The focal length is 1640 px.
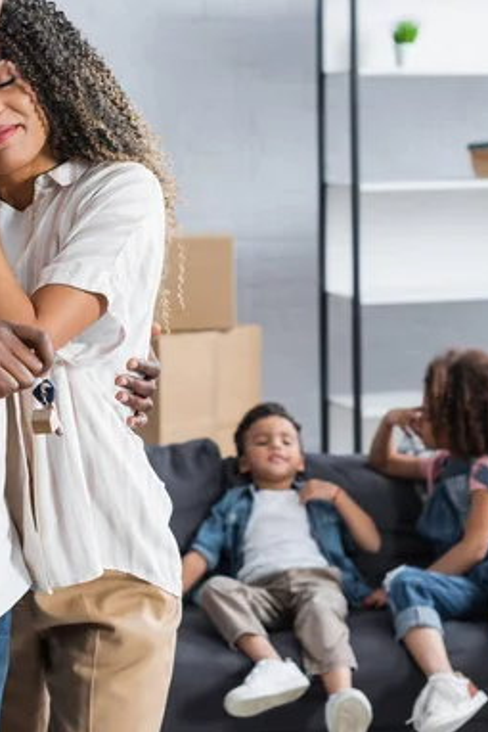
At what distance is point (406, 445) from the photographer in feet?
12.7

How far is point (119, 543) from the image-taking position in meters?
1.84

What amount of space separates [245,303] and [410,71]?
3.04 ft

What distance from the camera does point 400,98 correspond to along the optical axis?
5.37 meters

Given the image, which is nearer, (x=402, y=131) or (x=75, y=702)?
(x=75, y=702)

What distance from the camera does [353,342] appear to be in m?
5.03

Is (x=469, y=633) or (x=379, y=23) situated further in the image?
(x=379, y=23)

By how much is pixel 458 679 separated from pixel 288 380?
228 cm

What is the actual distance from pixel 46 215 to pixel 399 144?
369cm

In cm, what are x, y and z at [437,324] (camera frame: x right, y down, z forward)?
(65, -14, 553)

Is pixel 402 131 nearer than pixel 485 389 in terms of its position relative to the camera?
No

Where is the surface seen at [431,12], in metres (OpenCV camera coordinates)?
(0.59, -1.12, 5.18)

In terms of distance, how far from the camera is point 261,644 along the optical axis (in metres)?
3.21

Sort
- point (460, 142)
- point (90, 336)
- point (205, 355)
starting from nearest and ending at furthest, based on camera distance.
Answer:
point (90, 336) < point (205, 355) < point (460, 142)

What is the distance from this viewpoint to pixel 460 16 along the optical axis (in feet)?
17.1

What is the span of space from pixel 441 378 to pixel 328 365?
1.72 metres

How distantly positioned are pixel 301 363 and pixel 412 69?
41.0 inches

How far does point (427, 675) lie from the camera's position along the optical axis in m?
3.20

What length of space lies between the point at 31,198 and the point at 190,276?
2.73m

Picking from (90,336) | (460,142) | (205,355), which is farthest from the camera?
(460,142)

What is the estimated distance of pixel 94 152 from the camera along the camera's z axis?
185 cm

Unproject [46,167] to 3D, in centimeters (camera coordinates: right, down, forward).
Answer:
(-23, -23, 187)

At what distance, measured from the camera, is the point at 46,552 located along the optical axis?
1760 millimetres
